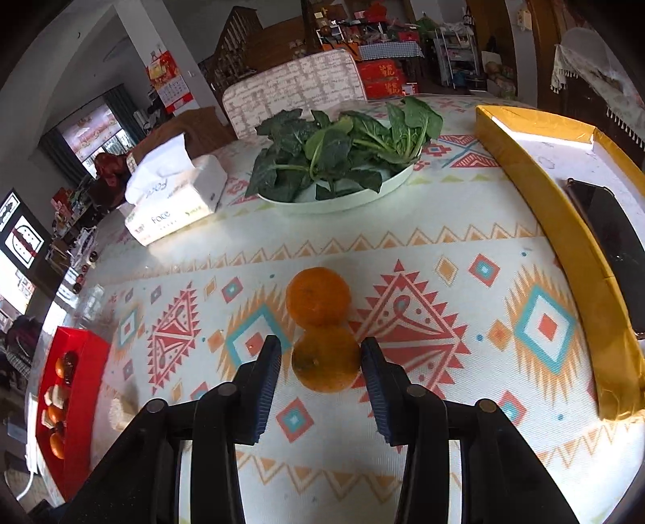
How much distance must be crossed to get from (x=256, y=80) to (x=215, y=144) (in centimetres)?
24.6

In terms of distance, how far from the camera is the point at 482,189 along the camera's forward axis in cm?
16.8

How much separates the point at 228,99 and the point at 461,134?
0.664m

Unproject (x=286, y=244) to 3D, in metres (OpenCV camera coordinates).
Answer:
(-0.026, -0.027, 0.200)

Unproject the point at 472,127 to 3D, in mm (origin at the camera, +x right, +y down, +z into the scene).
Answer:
(200, -196, 232)

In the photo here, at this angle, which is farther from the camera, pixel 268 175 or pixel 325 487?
pixel 268 175

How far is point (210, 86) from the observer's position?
1.878 m

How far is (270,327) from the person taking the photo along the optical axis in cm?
15.8

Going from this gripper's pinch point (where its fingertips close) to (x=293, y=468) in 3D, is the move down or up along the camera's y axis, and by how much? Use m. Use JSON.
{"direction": "down", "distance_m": 0.063}

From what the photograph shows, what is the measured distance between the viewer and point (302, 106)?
1.912 feet

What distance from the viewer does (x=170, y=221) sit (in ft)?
0.884

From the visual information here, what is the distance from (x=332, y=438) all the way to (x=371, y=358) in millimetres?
50

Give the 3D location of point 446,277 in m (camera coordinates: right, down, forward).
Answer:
(0.078, 0.000, 0.138)

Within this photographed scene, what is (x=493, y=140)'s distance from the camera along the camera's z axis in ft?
0.560

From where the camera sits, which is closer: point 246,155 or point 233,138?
point 246,155

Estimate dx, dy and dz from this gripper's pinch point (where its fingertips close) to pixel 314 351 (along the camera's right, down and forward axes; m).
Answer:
(-0.003, -0.004, -0.022)

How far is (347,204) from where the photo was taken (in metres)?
0.189

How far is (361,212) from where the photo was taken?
0.637 feet

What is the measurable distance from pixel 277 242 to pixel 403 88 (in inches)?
95.93

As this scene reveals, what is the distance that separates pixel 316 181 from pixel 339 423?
0.565ft

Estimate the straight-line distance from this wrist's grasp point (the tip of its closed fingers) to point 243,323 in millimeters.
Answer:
66

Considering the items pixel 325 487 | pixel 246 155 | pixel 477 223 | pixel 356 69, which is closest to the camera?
pixel 325 487

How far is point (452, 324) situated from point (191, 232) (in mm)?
288

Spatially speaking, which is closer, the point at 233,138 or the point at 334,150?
the point at 334,150

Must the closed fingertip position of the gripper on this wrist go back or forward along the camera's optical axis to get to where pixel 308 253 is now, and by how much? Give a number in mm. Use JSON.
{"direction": "forward", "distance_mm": 57}

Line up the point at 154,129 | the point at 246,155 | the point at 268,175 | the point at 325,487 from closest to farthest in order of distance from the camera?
the point at 325,487, the point at 268,175, the point at 246,155, the point at 154,129

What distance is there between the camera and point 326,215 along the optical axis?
0.205m
